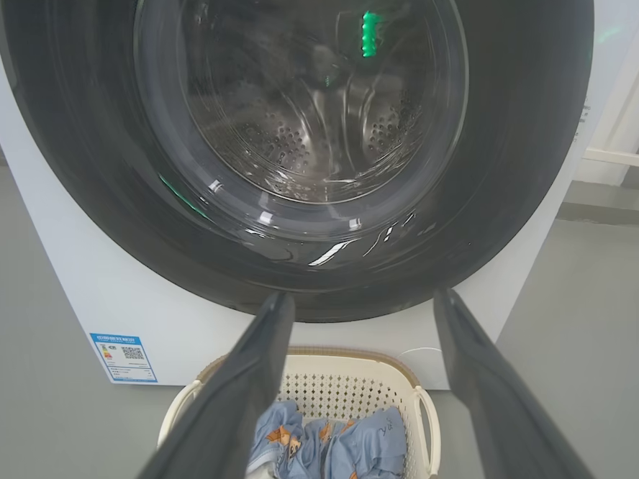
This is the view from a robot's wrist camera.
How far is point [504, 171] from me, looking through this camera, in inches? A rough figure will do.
It's roughly 12in from the lens.
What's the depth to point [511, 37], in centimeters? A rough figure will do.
25cm from the camera.
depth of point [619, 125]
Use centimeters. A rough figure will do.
Estimated at 101cm.
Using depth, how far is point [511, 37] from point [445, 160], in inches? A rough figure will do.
They're about 5in apart.
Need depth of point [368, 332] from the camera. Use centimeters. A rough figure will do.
Maybe 49cm.
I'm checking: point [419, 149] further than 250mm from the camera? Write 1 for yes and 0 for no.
1
